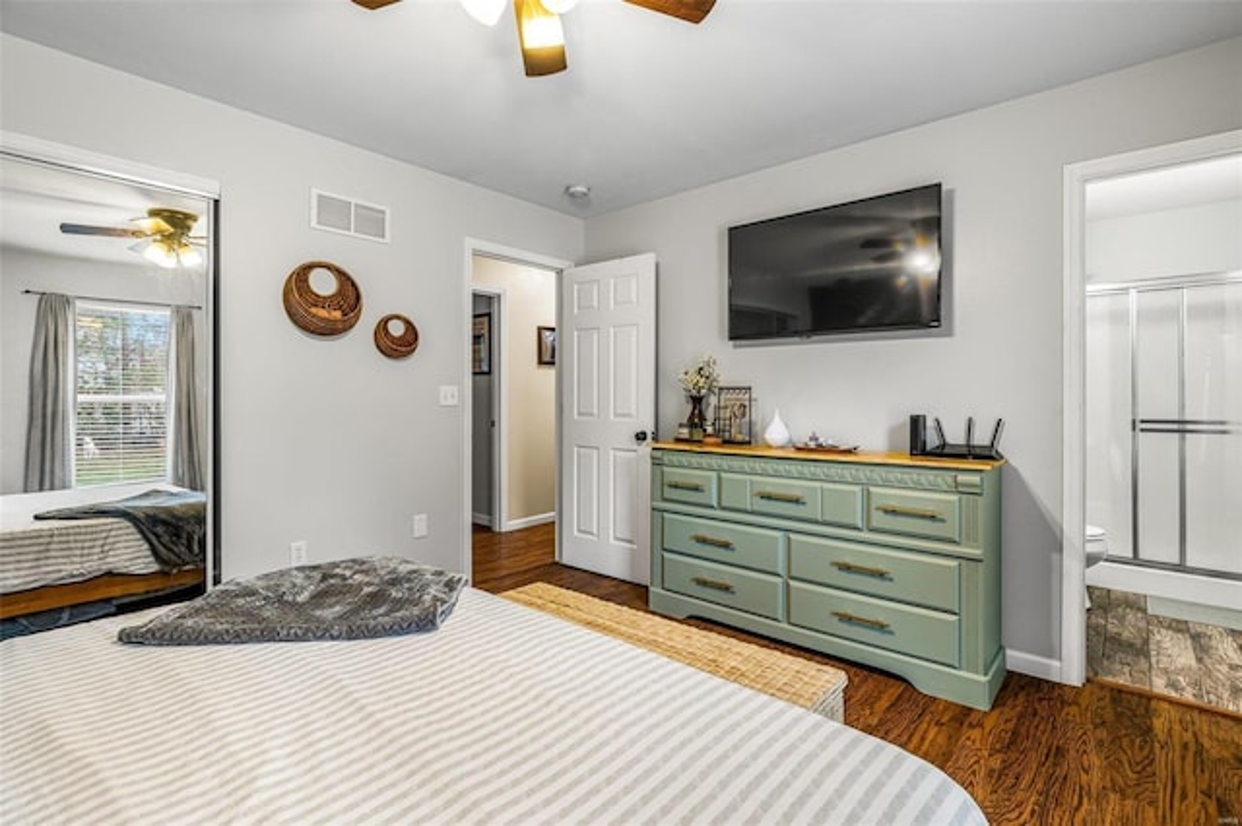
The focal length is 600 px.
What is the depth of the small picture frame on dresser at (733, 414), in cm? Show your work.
Endpoints: (733, 385), (733, 444)
Physical span ≈ 34.2 cm
Apparent span = 444 − 385 = 59 px
Distance = focal length × physical span / apparent span = 600 × 34.2 / 59 = 347.8 cm
